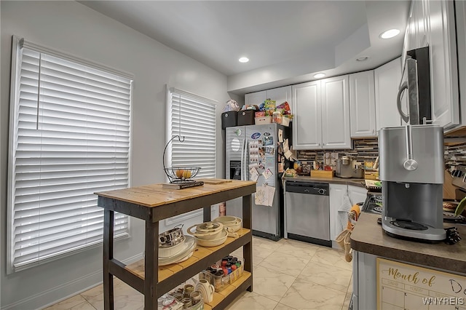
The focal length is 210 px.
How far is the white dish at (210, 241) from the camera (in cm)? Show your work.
Opposite edges: (196, 244), (227, 236)
Physical size ≈ 25.1 cm
Apparent size = √((227 - 196)² + (244 - 236)²) = 32 px
Depth = focal length · physical size / apparent size = 210 · 25.1 / 32 = 164.7 cm
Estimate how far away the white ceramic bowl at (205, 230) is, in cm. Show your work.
Opposite edges: (187, 230), (223, 230)
Physical size ≈ 29.3 cm
Apparent size = 223 - 187 = 36 px
Depth = focal length · physical size / apparent size = 210 · 29.3 / 36 = 170.9 cm
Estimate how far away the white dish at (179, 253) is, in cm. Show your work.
Opposite edges: (158, 261), (196, 242)
Physical size ≈ 28.7 cm
Apparent size = √((196 - 158)² + (261 - 242)²) = 42 px
Depth = focal length · physical size / apparent size = 210 · 28.7 / 42 = 143.5 cm
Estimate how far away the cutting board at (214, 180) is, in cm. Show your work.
Opposite edges: (196, 180), (232, 180)
Physical size ≈ 34.4 cm
Apparent size = 232 - 196 = 36 px
Depth = focal length · physical size / apparent size = 210 · 34.4 / 36 = 200.7 cm
